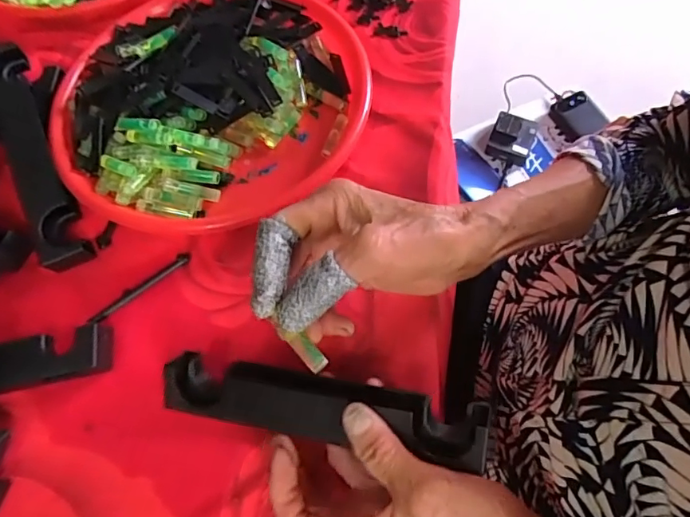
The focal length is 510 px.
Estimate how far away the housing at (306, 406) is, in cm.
29.8
